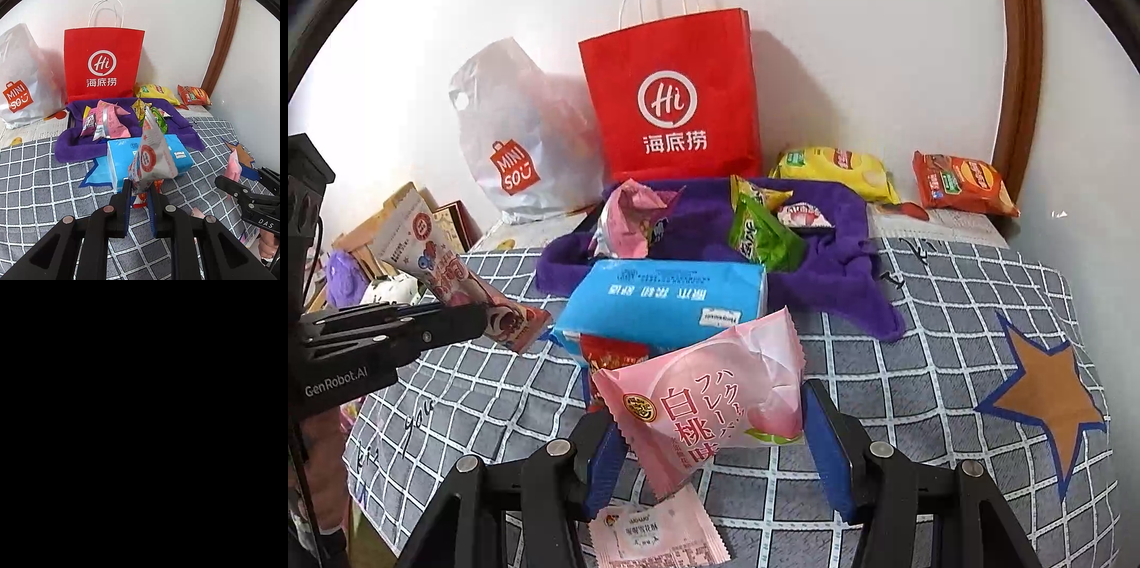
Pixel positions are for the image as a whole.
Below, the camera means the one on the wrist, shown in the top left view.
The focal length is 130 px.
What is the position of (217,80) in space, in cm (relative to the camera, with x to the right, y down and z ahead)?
(43.4, -33.9, 59.4)

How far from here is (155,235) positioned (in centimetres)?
6.0

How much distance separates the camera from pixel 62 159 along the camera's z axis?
0.246 meters

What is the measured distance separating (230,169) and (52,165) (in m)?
0.327

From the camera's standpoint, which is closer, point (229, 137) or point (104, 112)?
point (104, 112)

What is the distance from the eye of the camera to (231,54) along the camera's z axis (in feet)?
1.493

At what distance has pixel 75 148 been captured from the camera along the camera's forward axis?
0.242 meters

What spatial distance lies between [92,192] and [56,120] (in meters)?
0.266

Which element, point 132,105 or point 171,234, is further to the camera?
point 132,105

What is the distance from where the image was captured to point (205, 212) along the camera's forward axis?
216 millimetres

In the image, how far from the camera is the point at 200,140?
0.350 metres

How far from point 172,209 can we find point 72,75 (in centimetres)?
41.0

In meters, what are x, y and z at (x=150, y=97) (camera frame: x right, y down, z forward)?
(0.039, -0.156, 0.473)

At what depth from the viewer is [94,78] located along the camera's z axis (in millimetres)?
360

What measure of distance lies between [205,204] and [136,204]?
148 millimetres

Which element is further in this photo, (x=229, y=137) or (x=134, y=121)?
(x=229, y=137)

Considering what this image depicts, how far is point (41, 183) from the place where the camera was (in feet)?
0.660
